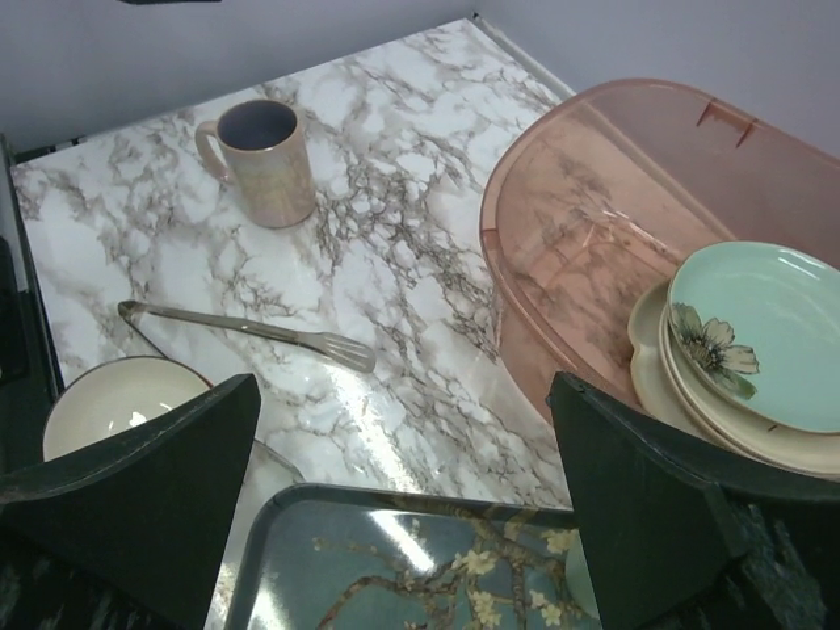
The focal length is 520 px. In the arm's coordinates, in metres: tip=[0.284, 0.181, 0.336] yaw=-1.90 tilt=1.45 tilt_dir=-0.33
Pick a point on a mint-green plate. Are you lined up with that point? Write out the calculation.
Mint-green plate: pixel (754, 315)
Going straight down, the gripper lands at: (405, 556)
Offset right in the image ≈ 0.317 m
Offset up in the image ≈ 0.190 m
Image right, in the arm's axes = (cos(yaw), sin(yaw)) = (cos(-1.90), sin(-1.90)) = (-0.323, -0.946)
Image up, in the arm's axes = (-sin(yaw), cos(yaw)) = (0.946, -0.323)
Move = offset right × image right + offset up × image up = 0.317 × (-0.323, -0.946) + 0.190 × (0.946, -0.323) = (0.077, -0.361) m
Goal = tip + move = (0.284, 0.181) + (0.077, -0.361) = (0.361, -0.180) m
Distance to move = √(0.077² + (-0.361)²) = 0.369 m
Lined up (within 0.02 m)? 0.369 ≥ 0.02, so no
